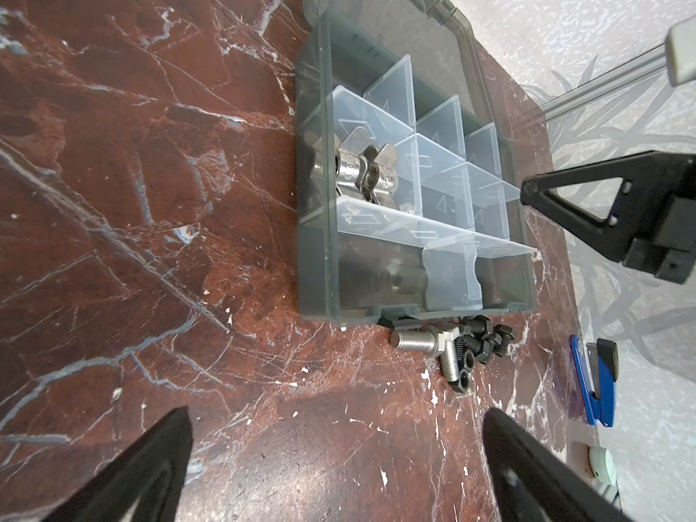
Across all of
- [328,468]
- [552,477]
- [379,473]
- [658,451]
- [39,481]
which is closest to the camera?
[552,477]

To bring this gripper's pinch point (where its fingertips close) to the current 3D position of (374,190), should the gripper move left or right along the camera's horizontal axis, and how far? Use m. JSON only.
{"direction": "right", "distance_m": 0.023}

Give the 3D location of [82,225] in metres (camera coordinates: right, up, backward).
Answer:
(-0.126, 0.016, -0.135)

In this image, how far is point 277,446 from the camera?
0.178 meters

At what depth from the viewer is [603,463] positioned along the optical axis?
52.2 centimetres

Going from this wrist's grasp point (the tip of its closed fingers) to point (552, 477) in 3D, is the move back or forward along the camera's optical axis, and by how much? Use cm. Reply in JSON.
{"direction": "back", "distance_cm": 2.6}

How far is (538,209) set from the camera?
0.240m

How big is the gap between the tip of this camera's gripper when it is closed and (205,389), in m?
0.099

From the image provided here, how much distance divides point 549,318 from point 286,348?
0.503m

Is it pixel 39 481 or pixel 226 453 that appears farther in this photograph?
pixel 226 453

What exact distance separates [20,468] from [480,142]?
40.7cm

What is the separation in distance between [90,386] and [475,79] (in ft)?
1.746

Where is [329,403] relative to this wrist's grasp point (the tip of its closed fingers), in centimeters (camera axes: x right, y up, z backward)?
(-1.0, -4.3, -11.2)

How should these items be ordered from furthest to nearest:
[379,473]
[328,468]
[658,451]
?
[658,451] > [379,473] > [328,468]

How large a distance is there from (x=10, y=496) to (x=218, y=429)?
0.077 meters

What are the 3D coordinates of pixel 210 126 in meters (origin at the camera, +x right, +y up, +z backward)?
(-0.086, 0.079, -0.181)

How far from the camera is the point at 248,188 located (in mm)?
192

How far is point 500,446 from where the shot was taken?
0.283 ft

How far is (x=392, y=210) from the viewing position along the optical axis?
18.9cm

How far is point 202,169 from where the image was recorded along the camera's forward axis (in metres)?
0.174

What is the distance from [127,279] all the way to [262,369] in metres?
0.086

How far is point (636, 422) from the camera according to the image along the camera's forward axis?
583mm

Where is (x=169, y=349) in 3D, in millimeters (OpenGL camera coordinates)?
(-93, -43, -150)

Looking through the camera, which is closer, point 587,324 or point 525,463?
point 525,463

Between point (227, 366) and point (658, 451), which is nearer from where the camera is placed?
point (227, 366)

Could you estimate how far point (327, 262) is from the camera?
16.7 cm

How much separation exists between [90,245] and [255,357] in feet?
0.329
